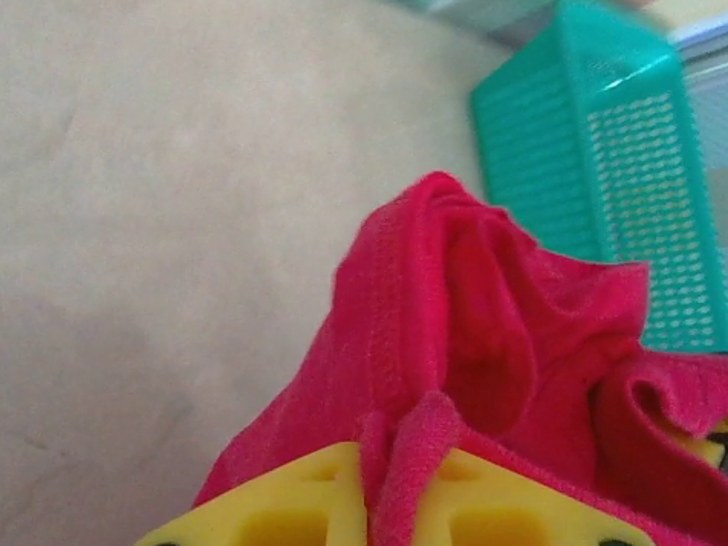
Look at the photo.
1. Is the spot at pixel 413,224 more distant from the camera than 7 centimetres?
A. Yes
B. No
A
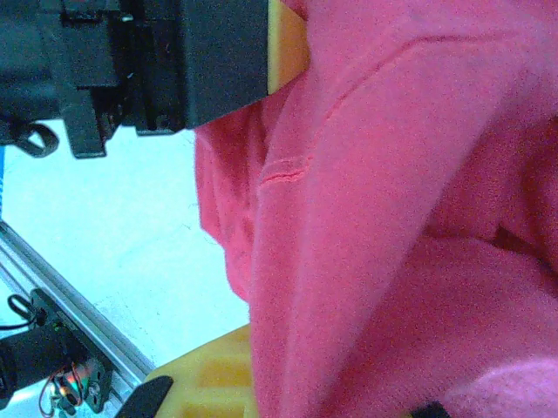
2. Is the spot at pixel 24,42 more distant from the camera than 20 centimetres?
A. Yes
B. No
B
